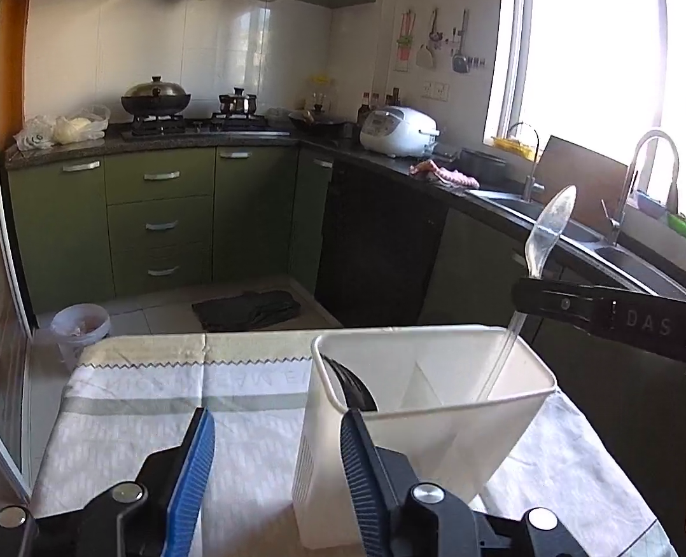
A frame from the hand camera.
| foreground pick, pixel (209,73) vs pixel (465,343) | Pixel (465,343) |
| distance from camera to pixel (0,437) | 0.66 m |
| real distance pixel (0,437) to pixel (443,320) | 1.35 m |
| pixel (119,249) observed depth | 1.49 m |
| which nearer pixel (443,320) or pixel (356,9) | Pixel (443,320) |
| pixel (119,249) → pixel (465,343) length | 1.62 m |
